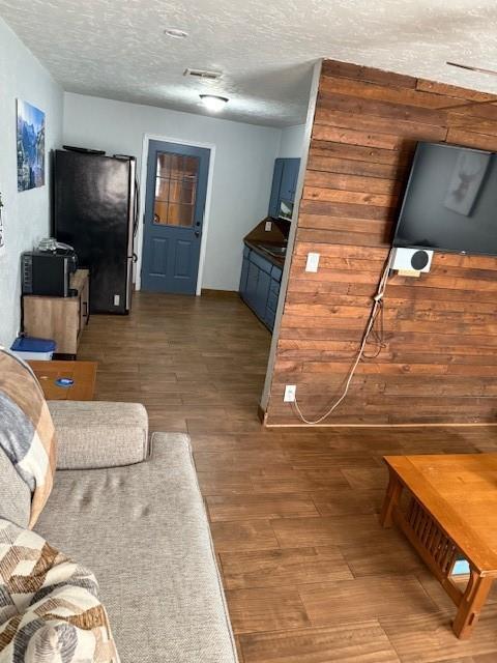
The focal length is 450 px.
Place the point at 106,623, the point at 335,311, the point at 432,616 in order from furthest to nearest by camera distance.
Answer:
1. the point at 335,311
2. the point at 432,616
3. the point at 106,623

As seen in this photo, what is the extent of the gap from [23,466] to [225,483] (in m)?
1.38

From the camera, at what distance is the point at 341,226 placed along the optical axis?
2764 mm

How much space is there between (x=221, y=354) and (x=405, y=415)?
1.76m

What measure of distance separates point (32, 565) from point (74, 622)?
203 mm

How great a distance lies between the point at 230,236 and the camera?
20.3 feet

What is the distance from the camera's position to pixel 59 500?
1489 mm

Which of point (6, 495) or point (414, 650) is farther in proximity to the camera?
point (414, 650)

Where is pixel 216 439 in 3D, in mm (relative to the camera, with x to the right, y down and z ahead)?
(-202, 694, 2906)

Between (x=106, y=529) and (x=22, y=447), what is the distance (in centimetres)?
36

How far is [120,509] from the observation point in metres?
1.48

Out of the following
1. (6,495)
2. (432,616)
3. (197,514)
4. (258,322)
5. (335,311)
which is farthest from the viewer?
(258,322)

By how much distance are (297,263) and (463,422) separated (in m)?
1.92

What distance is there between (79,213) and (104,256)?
479mm

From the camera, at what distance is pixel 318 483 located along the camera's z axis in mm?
2598

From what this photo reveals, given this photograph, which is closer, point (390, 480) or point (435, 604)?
point (435, 604)

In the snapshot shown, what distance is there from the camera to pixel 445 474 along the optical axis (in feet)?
6.97

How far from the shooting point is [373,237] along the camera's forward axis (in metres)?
2.83

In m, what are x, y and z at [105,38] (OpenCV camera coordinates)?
(-0.79, -1.62, 2.51)

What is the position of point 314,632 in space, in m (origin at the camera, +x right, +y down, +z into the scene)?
(0.25, 1.14, 1.71)

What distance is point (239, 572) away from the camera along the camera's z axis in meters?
1.93

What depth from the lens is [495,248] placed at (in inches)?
115

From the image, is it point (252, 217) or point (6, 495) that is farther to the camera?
point (252, 217)
